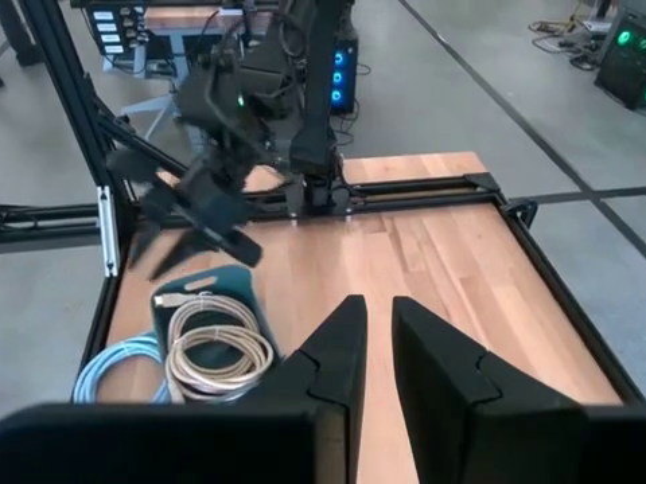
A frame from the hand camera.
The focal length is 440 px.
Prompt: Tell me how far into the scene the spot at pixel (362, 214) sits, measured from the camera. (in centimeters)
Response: 87cm

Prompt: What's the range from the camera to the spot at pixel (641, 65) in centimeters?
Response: 296cm

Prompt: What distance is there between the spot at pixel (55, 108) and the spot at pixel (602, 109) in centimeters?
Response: 372cm

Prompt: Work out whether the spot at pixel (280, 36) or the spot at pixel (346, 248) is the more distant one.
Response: The spot at pixel (346, 248)

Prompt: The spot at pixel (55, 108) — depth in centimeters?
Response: 288cm

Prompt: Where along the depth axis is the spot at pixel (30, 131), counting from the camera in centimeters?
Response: 267cm

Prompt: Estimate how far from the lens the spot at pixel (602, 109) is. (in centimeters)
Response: 301cm

